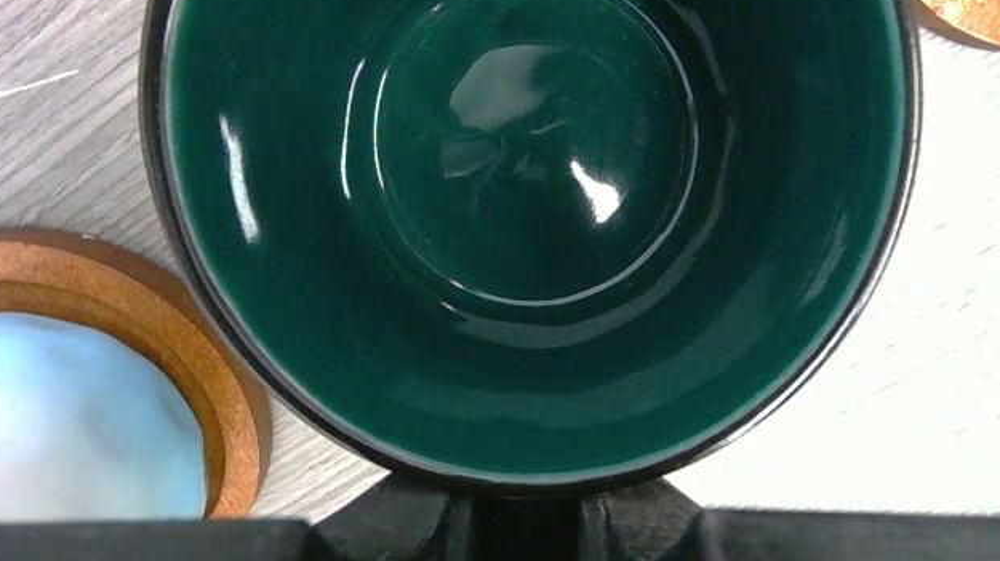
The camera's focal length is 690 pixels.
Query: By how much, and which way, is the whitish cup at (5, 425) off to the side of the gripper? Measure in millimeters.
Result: 98 millimeters left.
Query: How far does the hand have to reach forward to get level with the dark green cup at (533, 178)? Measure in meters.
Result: Approx. 0.034 meters.
